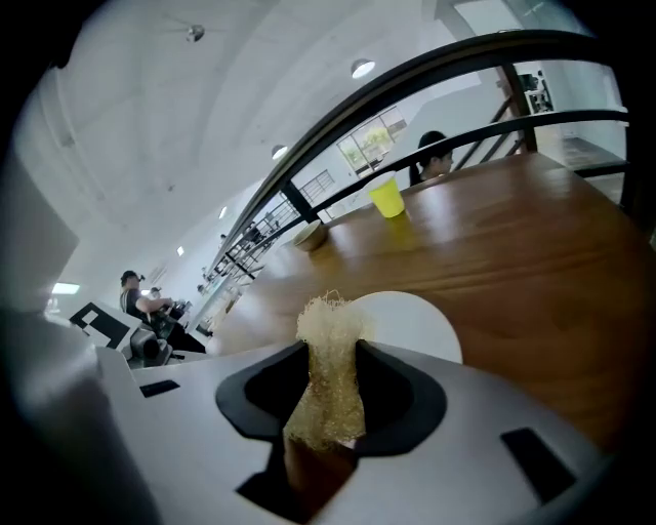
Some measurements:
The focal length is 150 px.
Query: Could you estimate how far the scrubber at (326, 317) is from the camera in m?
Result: 0.094m
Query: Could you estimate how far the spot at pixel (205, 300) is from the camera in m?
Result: 1.522m
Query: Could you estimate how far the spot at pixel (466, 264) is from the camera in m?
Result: 0.141m
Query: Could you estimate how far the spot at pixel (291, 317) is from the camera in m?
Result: 0.277m
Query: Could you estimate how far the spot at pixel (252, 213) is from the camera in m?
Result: 0.808m
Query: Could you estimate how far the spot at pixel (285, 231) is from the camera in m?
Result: 0.872m
